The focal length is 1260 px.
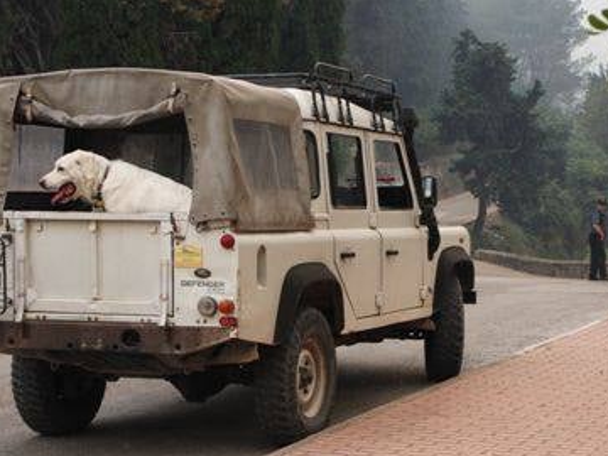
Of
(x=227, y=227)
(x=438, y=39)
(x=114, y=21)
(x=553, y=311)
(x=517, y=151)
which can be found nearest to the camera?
(x=227, y=227)

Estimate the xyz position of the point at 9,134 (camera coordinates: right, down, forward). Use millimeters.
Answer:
(-1881, -598, 8177)

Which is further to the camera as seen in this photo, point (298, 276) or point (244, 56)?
point (244, 56)

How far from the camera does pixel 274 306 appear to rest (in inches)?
298

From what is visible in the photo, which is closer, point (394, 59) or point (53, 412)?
point (53, 412)

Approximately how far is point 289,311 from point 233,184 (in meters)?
0.88

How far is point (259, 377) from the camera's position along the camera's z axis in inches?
307

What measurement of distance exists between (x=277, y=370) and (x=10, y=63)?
21.8m

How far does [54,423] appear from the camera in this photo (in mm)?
8556

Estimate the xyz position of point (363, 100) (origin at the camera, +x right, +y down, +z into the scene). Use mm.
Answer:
(468, -994, 9812)

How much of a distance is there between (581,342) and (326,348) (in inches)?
215

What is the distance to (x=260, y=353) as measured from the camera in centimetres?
783

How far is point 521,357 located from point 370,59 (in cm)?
4956

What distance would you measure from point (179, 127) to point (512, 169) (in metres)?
47.1

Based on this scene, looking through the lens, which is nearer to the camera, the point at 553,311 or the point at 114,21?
the point at 553,311

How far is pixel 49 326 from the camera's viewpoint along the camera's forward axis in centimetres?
759

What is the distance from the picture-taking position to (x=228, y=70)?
2705cm

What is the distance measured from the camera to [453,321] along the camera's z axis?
10512mm

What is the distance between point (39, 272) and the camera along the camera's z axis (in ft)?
25.1

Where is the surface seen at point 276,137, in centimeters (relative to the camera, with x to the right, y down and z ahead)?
(-18, -58, 817)

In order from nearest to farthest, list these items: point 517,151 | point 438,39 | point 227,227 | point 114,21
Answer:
point 227,227
point 114,21
point 517,151
point 438,39

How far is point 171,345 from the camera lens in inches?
286

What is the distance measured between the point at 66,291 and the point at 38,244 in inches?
13.5
